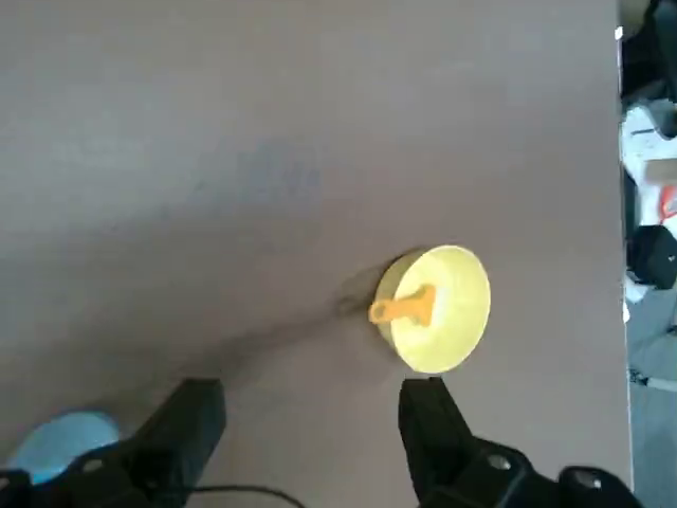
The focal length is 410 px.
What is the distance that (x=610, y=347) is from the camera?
597mm

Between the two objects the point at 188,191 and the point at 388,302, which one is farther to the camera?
the point at 388,302

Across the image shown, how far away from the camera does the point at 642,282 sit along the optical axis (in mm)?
1794

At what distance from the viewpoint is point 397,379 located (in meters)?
0.413

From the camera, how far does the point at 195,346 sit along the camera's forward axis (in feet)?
1.023

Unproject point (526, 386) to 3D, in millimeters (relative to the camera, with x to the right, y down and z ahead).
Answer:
(233, 162, 515)

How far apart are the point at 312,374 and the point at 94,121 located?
0.256 metres

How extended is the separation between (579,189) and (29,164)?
561 mm

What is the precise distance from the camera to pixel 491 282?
0.459 m

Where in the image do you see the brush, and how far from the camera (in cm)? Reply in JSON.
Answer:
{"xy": [403, 309], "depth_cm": 34.8}

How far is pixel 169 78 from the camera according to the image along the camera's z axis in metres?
0.281

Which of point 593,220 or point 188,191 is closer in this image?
point 188,191

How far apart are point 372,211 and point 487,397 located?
274 millimetres

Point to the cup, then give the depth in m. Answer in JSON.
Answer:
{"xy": [66, 441], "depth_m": 0.236}

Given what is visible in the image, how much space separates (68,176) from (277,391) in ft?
0.736

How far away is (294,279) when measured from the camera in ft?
1.130

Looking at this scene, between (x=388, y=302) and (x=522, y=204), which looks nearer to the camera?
(x=388, y=302)

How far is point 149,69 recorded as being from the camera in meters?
0.274

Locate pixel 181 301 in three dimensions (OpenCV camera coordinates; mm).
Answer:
(-119, 32, 303)
